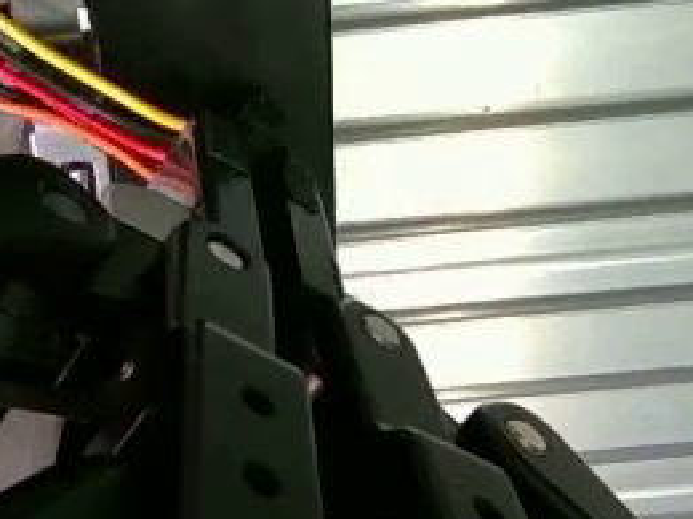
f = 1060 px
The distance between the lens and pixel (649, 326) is 43 centimeters.
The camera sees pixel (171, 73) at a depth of 16 centimeters.
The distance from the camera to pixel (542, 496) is 12 centimeters.
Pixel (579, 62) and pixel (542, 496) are 27 centimeters apart.
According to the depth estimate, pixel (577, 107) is 37 centimeters from the camera.
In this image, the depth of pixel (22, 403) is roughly 11 centimeters.
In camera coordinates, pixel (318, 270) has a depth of 14 centimeters.
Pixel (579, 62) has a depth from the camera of 37 centimeters.
